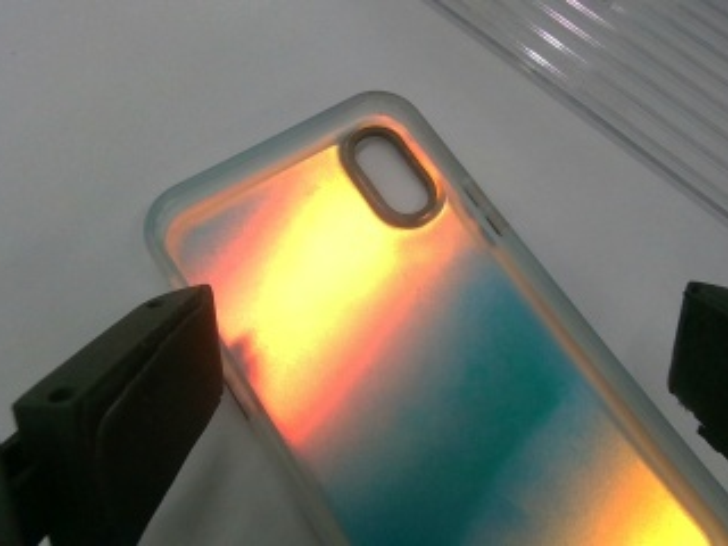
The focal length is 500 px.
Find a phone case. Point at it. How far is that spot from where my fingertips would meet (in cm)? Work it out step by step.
Where the fingertips would meet: at (438, 305), depth ≈ 11.4 cm
Phone case: at (412, 342), depth ≈ 11.8 cm
Forward = object depth − fingertip depth = 11.8 − 11.4 = 0.4 cm
Right of the fingertips ≈ -0.6 cm
Down from the fingertips ≈ 0.9 cm
Distance = √(forward² + right² + down²) = √(0.4² + (-0.6)² + 0.9²) = 1.2 cm
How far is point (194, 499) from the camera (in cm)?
10.0
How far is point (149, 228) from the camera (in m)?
0.120
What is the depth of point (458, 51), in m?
0.155
